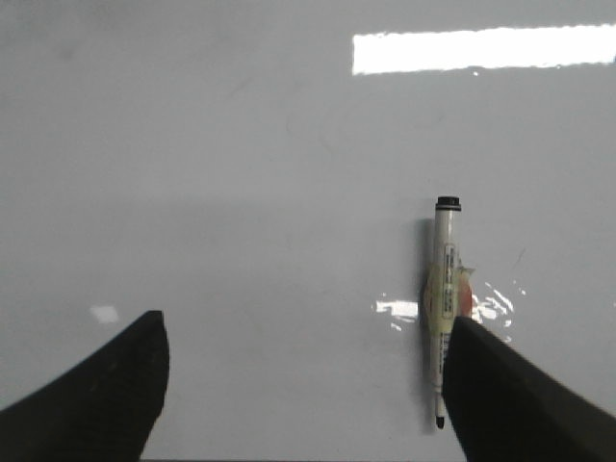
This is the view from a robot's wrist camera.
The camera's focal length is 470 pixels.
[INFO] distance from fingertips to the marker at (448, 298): 19.0 cm
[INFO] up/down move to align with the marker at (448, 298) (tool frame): 7.7 cm down
